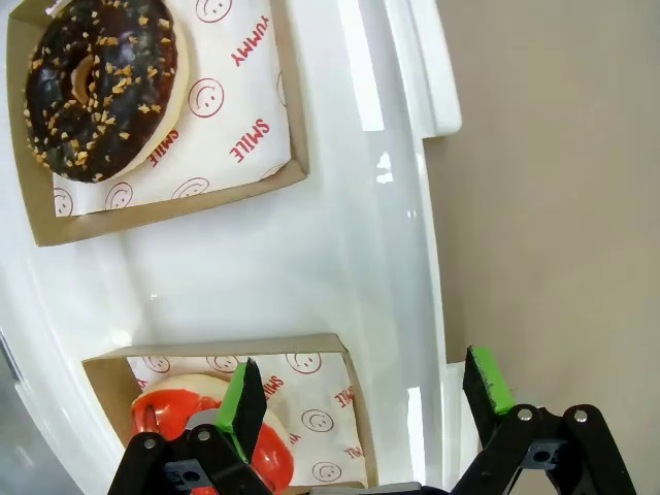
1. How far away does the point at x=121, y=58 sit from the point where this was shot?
Around 0.114 metres
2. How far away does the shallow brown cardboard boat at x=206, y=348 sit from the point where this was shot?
Around 0.176 metres
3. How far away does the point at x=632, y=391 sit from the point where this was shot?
Around 0.182 metres
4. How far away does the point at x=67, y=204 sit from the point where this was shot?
Around 0.156 metres
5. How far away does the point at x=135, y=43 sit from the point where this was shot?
Around 0.115 metres
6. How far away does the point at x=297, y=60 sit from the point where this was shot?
Around 0.140 metres
